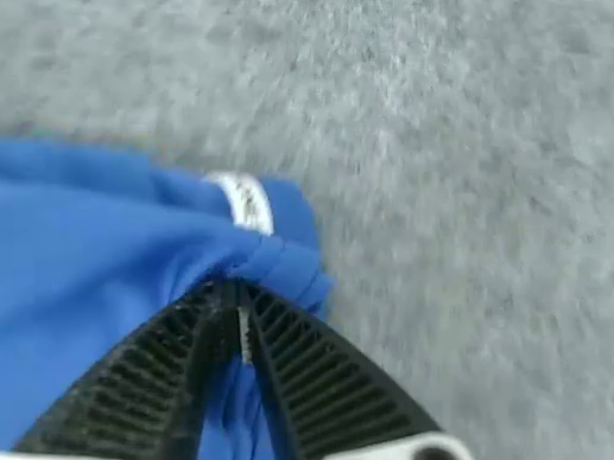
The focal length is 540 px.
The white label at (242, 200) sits 14.5 cm from the camera.
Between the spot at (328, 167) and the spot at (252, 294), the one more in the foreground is the spot at (252, 294).
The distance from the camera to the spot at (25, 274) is 13.1 cm.
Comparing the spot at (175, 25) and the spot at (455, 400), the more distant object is the spot at (455, 400).
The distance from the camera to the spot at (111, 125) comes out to 15.7 cm.
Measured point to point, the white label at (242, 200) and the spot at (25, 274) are 5.8 cm apart.
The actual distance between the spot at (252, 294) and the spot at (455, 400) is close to 9.3 cm.
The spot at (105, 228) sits 13.3 cm from the camera.
